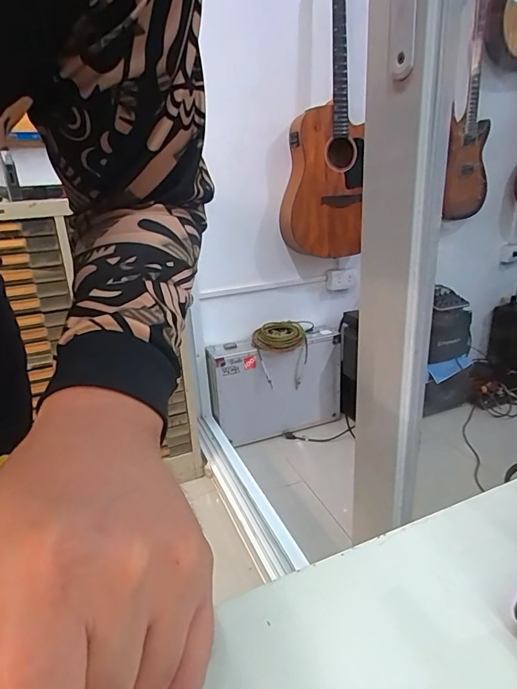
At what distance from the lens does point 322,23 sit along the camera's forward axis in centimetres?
139.3

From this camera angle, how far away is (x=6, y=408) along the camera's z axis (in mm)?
502

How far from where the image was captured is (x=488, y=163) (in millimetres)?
1864

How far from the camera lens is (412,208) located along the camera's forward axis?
0.394 meters

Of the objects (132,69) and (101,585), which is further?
(132,69)

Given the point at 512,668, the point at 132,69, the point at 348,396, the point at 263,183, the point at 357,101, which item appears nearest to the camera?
the point at 512,668

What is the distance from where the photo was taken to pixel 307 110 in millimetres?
1458

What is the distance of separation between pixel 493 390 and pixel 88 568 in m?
1.960

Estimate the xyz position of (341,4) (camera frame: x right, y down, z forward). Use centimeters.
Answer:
(26.3, -108.4, 135.4)

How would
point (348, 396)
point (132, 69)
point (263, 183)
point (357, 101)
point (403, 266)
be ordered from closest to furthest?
point (132, 69)
point (403, 266)
point (357, 101)
point (263, 183)
point (348, 396)

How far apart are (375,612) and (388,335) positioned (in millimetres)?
309

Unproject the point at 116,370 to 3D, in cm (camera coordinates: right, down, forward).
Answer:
(-8.0, 1.5, 24.1)

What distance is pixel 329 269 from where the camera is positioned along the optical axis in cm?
172.9

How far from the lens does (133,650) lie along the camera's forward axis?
0.446 ft

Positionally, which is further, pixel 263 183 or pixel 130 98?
pixel 263 183

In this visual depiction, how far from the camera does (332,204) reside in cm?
149.8

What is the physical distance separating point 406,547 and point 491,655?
59 millimetres

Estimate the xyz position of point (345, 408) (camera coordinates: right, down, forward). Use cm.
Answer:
(37.0, 27.0, 180.6)

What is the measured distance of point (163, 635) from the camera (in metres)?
0.146

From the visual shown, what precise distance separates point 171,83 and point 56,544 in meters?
0.276

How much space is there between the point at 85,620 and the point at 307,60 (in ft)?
5.515

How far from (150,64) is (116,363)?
0.598 feet

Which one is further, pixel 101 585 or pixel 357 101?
pixel 357 101
